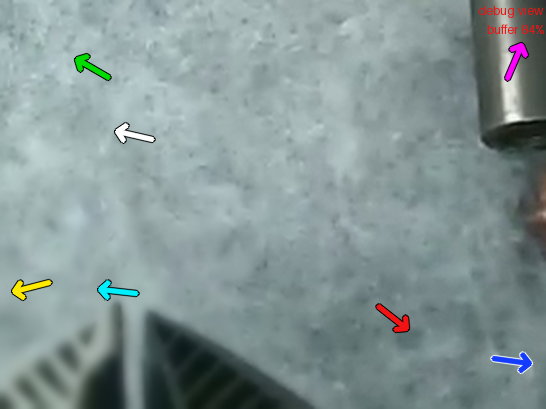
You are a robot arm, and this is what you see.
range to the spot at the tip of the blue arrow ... 0.153 m
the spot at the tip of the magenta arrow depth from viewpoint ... 0.157 m
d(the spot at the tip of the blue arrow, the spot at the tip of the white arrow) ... 0.087 m
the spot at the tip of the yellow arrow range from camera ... 0.165 m
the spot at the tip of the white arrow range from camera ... 0.171 m
